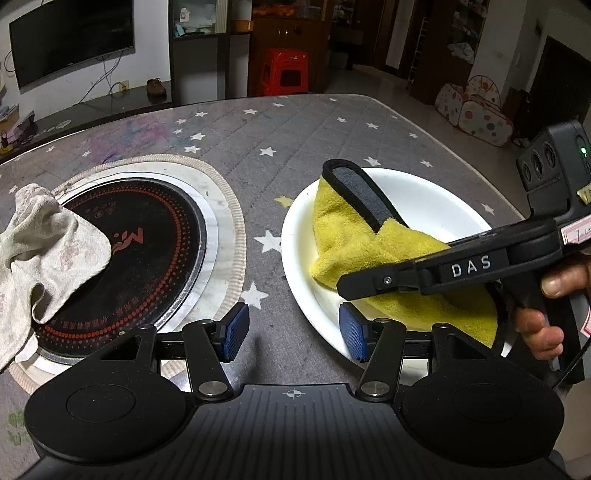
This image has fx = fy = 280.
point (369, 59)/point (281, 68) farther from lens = point (369, 59)
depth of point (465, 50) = 259 cm
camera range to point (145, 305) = 20 cm
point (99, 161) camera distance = 32 cm
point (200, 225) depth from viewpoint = 26 cm
